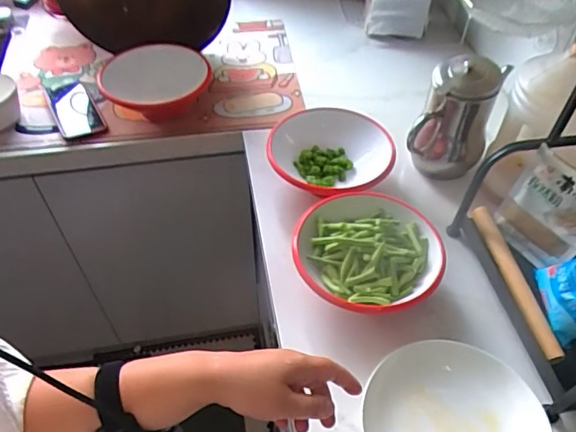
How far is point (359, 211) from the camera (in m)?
0.651
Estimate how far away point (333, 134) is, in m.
0.765
